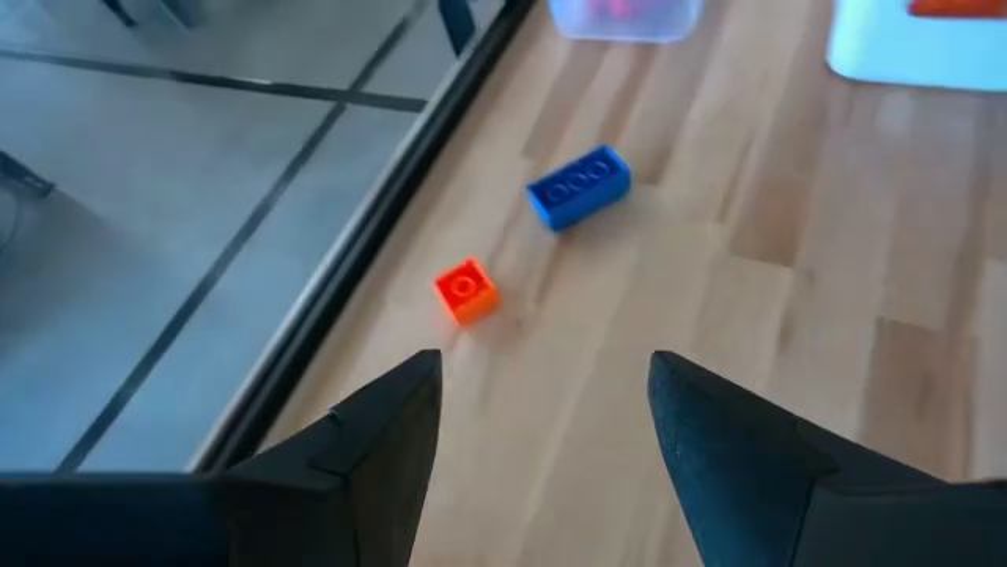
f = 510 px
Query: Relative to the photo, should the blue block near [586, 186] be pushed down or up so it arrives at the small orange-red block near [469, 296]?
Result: down
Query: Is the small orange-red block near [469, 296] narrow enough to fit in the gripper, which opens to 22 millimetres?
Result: no
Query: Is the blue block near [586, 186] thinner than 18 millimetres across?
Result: no
